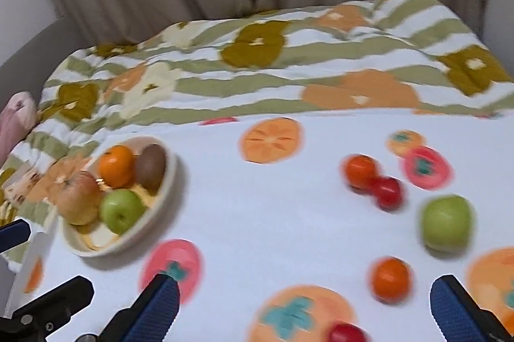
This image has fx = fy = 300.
Q1. Which is wider when you consider the real objects, the loose green apple near (446, 224) or the small orange fruit near (391, 278)?
A1. the loose green apple

Q2. Seen from the wrist camera, is moving the loose green apple near (446, 224) toward the orange-red tomato near (361, 171) a move to the right or to the left?
A2. left

Q3. Is the width of the orange-red tomato near (361, 171) too great for fingers that open to 0.08 m? Write 1 for yes and 0 for no.
A3. 0

Q4. Without touching the camera, which way should the small orange fruit near (391, 278) be moved sideways so that it's centred horizontally in the frame?
A4. left

Q5. For the loose green apple near (446, 224), the stationary target, which direction must the red cherry tomato near (346, 339) be moved horizontally in the image?
A5. right

Q6. Assuming the small orange fruit near (391, 278) stays put, should the orange-red tomato near (361, 171) be carried down or up in the picture to reach it?
A6. down

